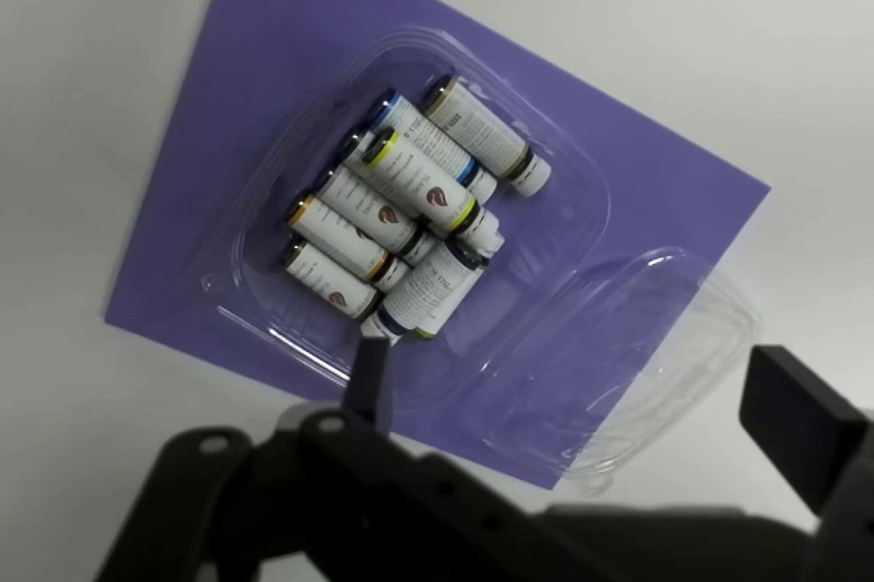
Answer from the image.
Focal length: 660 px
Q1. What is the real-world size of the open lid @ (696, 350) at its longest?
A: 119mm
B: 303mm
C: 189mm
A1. C

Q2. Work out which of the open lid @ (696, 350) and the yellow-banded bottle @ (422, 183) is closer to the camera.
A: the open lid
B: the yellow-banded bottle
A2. B

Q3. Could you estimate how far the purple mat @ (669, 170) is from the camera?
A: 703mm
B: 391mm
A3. B

